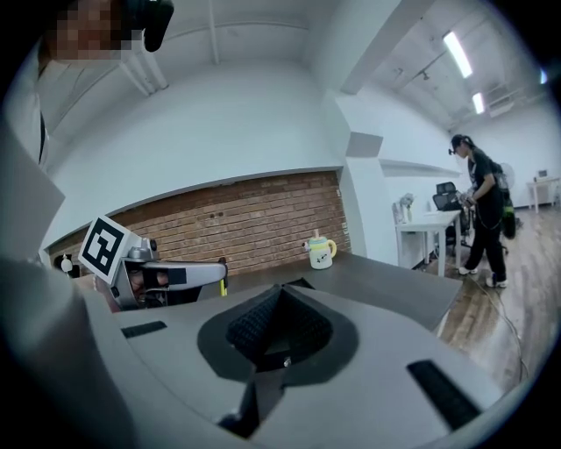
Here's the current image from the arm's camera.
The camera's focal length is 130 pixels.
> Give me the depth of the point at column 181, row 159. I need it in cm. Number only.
80.4
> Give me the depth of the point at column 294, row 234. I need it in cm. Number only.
104.5
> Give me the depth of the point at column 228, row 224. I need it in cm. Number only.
96.6
